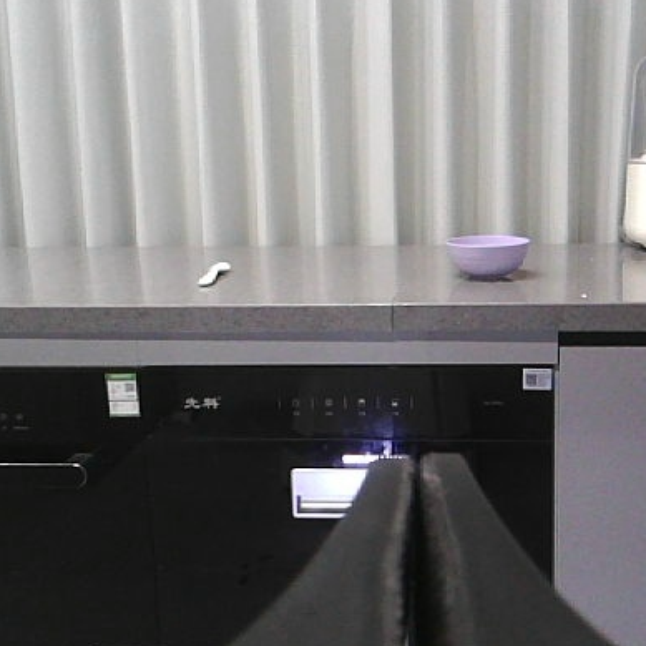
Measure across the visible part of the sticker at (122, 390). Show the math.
True size ≈ 6.6 cm
Endpoints: (122, 372), (122, 417)
Apparent size = 417 - 372 = 45 px
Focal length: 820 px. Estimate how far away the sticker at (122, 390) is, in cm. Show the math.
Depth = focal length · true size / apparent size = 820 · 6.6 / 45 = 120.3 cm
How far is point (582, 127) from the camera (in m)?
1.694
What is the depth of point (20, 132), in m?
1.770
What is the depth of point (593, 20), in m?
1.660
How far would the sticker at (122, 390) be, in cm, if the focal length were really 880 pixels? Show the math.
Depth = focal length · true size / apparent size = 880 · 6.6 / 45 = 129.1 cm
